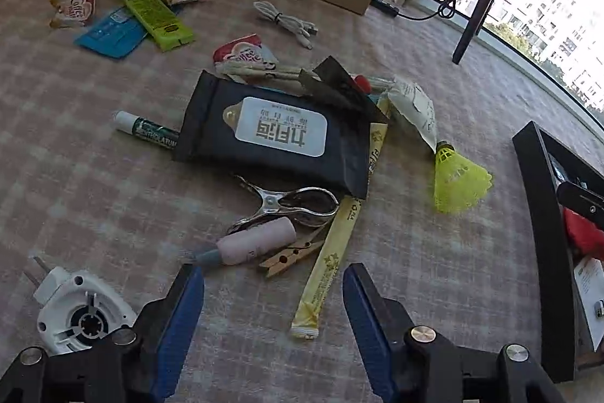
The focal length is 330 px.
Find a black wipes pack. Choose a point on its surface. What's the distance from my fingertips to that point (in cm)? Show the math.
Where the fingertips would meet: pixel (273, 270), depth ~ 13.1 cm
Black wipes pack: pixel (279, 136), depth ~ 24.3 cm
Forward = object depth - fingertip depth = 24.3 - 13.1 = 11.2 cm
Right of the fingertips ~ 0.4 cm
Down from the fingertips ~ -7.0 cm
Distance = sqrt(forward**2 + right**2 + down**2) = sqrt(11.2**2 + 0.4**2 + (-7.0)**2) = 13.2 cm
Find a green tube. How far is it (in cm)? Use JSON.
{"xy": [151, 12], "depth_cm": 31.5}
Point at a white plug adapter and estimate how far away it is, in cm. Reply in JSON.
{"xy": [79, 312], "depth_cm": 14.6}
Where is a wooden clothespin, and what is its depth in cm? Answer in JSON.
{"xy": [292, 252], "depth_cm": 22.7}
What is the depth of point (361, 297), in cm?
9.3
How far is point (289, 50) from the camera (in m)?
0.351
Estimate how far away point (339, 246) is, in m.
0.237
